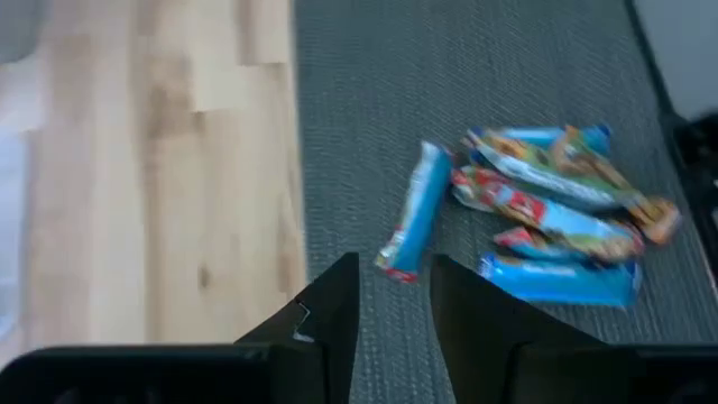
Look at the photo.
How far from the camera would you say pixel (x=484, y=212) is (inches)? ~12.9 inches
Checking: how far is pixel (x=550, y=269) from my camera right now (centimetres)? ~29.5 centimetres
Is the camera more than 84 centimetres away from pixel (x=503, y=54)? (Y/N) N
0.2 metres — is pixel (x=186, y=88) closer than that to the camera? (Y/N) N
